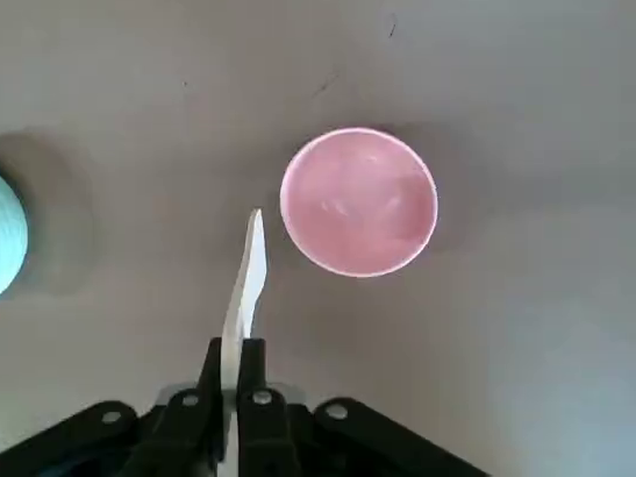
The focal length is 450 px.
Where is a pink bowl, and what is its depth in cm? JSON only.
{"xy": [358, 192], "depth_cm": 38.7}
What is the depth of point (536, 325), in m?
0.384
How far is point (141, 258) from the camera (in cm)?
50.5
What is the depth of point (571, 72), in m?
0.325
